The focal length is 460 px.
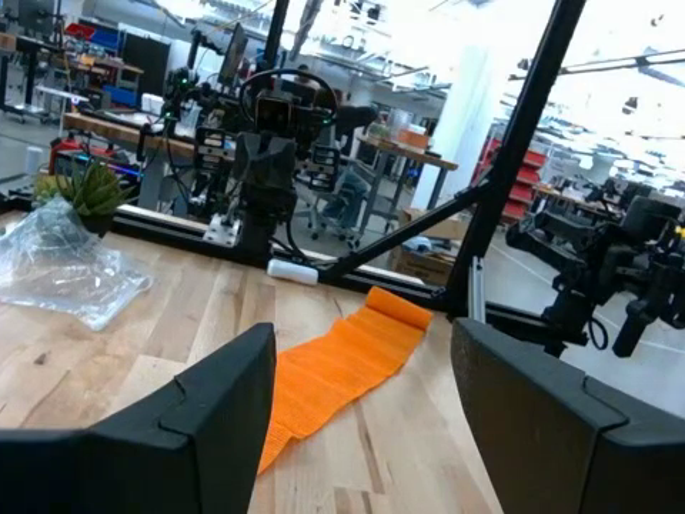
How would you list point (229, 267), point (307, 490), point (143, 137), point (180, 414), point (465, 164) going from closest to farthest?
point (180, 414), point (307, 490), point (229, 267), point (143, 137), point (465, 164)

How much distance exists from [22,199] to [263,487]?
61.5 cm

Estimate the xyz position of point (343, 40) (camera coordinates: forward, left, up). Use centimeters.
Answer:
(489.6, -0.4, 228.6)

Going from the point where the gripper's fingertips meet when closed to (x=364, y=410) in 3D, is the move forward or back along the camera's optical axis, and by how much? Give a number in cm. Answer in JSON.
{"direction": "forward", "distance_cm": 35.3}

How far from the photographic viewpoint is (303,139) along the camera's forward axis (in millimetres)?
601

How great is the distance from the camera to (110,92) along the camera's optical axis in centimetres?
396.7

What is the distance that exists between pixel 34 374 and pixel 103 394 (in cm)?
5.8

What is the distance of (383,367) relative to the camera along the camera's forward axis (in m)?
0.552

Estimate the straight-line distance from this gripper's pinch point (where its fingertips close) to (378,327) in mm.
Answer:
560

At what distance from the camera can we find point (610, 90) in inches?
181.41

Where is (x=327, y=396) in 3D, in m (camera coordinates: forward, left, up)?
(0.461, 0.015, -0.139)

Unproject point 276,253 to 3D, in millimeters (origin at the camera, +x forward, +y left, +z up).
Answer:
(791, 114, 6)

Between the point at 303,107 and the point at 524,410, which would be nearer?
the point at 524,410

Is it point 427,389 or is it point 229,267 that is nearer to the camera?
point 427,389

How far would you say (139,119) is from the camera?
2361 millimetres

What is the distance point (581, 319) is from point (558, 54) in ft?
1.619

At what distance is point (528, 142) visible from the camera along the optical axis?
757 mm

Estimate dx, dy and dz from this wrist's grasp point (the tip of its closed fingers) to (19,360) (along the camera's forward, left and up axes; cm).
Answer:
(26.3, 27.7, -6.7)

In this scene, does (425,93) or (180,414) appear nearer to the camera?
(180,414)

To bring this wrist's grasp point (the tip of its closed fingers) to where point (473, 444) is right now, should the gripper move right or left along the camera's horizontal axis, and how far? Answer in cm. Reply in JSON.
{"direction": "right", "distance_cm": 12.3}

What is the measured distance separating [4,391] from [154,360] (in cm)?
12.4

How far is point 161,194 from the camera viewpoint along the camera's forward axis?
2300mm

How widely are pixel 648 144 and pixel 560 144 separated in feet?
2.579

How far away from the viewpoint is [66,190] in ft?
1.852

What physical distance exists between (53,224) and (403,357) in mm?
456

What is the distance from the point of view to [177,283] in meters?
0.611

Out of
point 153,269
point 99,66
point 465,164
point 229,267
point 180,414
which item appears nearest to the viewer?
point 180,414
